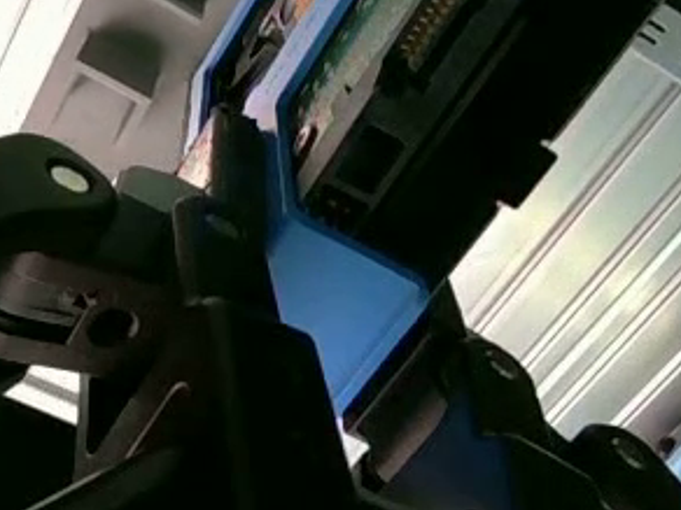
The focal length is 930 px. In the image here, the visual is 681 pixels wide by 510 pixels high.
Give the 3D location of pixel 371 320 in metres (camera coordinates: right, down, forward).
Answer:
(0.004, 0.010, 0.137)

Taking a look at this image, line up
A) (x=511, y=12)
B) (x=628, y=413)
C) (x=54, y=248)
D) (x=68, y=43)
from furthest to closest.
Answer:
(x=628, y=413) → (x=68, y=43) → (x=511, y=12) → (x=54, y=248)

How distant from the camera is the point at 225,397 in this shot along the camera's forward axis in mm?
84

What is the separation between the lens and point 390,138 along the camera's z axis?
0.432ft

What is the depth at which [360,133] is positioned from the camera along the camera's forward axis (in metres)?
0.132

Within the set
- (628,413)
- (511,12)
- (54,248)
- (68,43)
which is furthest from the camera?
(628,413)

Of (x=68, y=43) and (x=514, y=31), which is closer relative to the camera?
(x=514, y=31)

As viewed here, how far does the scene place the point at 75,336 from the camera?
0.104m

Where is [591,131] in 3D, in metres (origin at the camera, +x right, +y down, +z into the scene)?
(0.127, -0.063, 0.487)

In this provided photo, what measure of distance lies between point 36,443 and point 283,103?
1.365 metres

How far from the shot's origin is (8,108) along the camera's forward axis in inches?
17.69

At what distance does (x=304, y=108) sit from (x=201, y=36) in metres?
0.299

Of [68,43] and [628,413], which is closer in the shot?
[68,43]

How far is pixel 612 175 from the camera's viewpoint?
50.2cm

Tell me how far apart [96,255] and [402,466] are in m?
0.051

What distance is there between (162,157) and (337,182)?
33.9 centimetres

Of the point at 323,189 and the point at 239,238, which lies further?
the point at 323,189

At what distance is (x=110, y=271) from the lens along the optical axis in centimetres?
10.3

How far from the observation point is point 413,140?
0.132 metres

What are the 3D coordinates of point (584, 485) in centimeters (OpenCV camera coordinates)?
(2.6, 2.5, 10.3)

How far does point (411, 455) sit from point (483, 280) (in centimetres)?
40.6

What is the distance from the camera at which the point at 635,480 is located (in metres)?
0.121

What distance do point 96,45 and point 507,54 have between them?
0.332 metres
